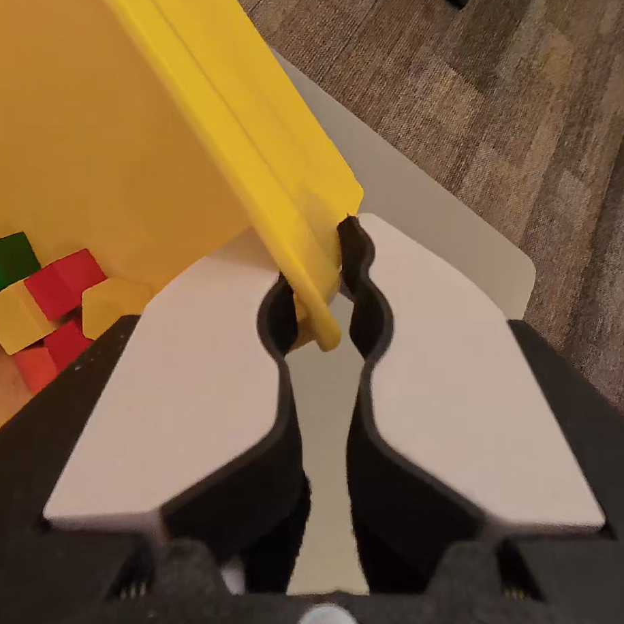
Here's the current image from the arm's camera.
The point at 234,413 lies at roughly 3.1 inches from the camera.
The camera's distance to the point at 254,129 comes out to 4.6 inches.
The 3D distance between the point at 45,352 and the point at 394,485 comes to 7.9 inches.
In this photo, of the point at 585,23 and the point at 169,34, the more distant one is the point at 585,23.
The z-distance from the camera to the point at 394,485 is 2.8 inches.
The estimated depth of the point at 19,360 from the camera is 9.4 inches.
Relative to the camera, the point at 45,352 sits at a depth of 9.1 inches.
